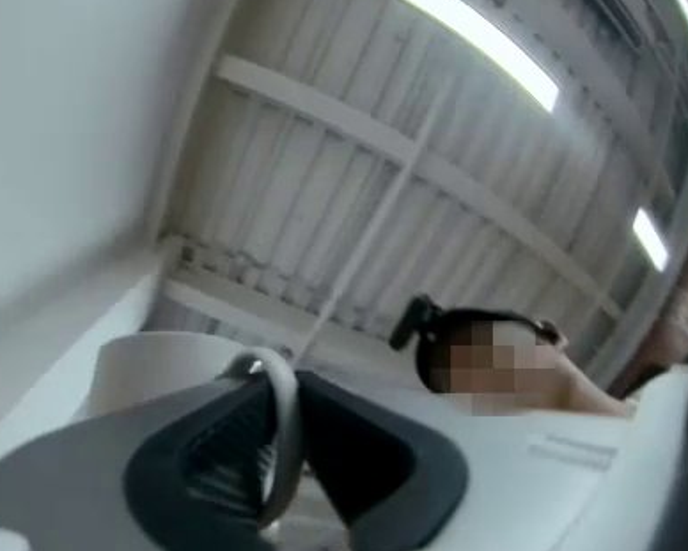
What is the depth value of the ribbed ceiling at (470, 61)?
64.6in
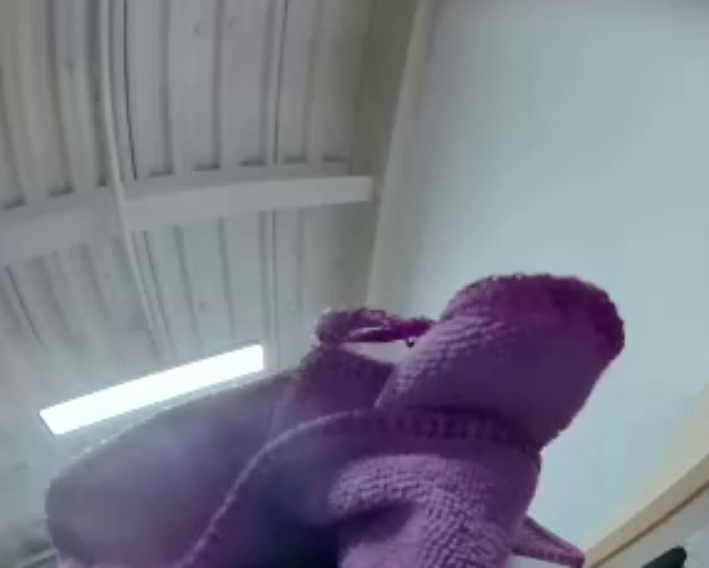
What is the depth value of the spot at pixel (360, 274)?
98.3in
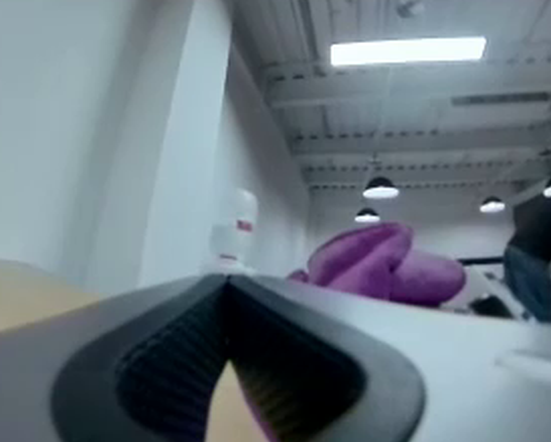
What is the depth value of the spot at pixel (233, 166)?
101.4in
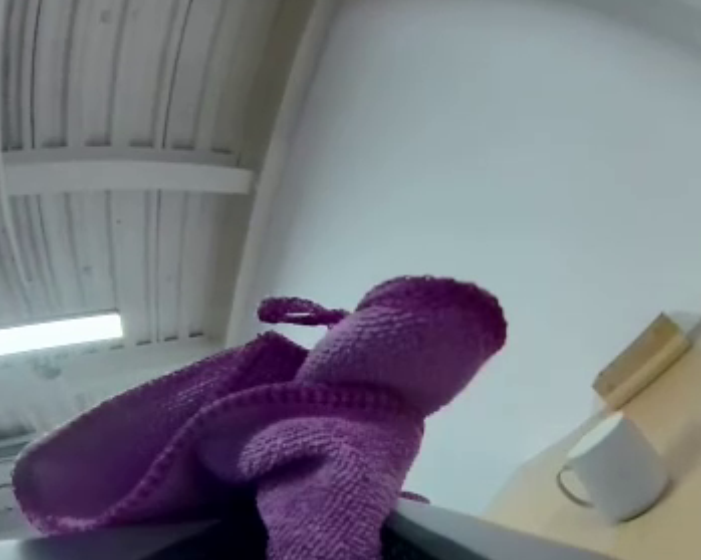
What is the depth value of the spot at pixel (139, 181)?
54.0in
